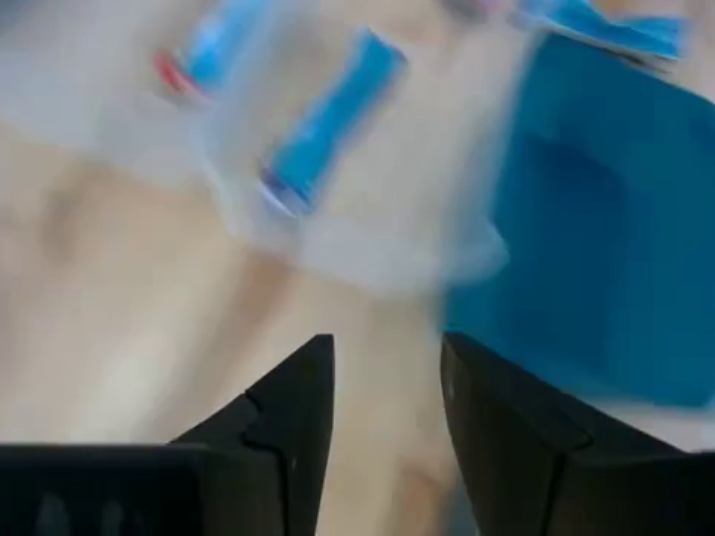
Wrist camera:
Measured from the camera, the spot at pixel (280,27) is 321 millimetres away.
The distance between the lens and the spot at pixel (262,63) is 308 millimetres.
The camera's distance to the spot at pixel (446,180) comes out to 315 millimetres.
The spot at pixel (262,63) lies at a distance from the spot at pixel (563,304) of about 248 millimetres.
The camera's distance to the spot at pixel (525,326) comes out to 301 millimetres.
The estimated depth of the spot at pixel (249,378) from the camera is 253 millimetres.
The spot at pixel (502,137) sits 337 millimetres from the camera.
